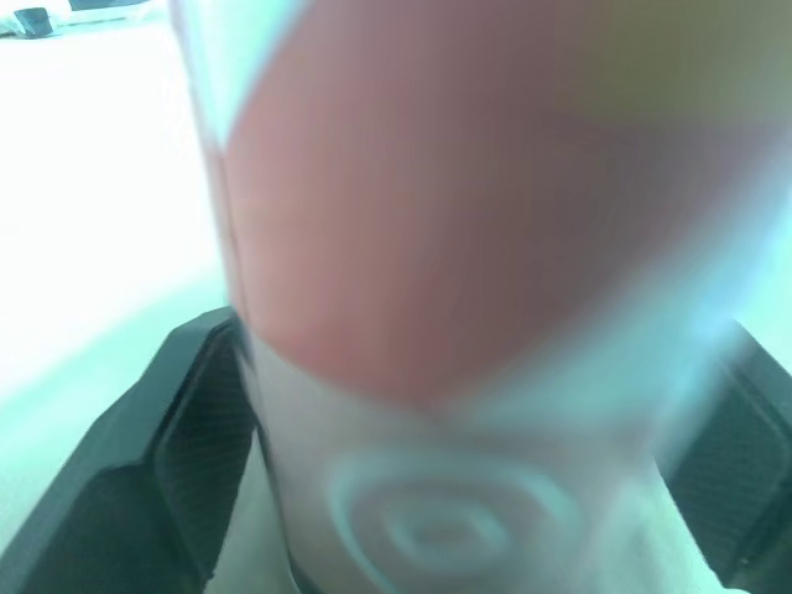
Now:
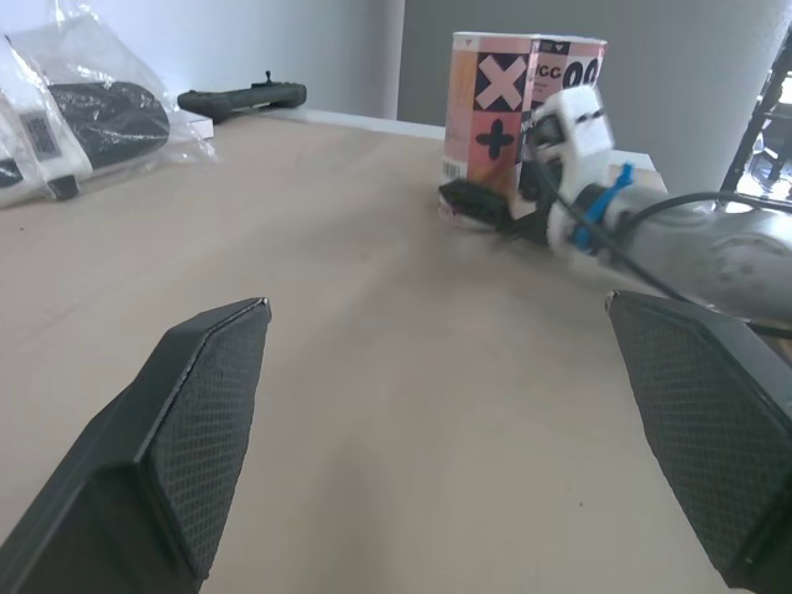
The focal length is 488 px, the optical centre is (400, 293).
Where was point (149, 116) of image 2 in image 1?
out of view
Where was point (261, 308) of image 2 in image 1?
moved
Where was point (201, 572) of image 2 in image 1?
on the gripper
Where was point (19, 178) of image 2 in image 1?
out of view
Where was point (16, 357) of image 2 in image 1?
out of view
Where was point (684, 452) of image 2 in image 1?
on the gripper
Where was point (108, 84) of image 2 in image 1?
out of view
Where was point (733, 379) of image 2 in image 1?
on the gripper
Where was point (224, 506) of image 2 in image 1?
on the gripper
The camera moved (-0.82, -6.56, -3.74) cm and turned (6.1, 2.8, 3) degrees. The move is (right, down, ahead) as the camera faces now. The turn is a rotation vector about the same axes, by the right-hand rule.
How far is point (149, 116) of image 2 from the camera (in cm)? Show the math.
Same point in image 1: out of view, so can't triangulate
Depth by eye ≈ 47.8 cm
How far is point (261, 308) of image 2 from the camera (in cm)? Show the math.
Same point in image 1: it moved, so can't triangulate
Depth by eye ≈ 9.6 cm
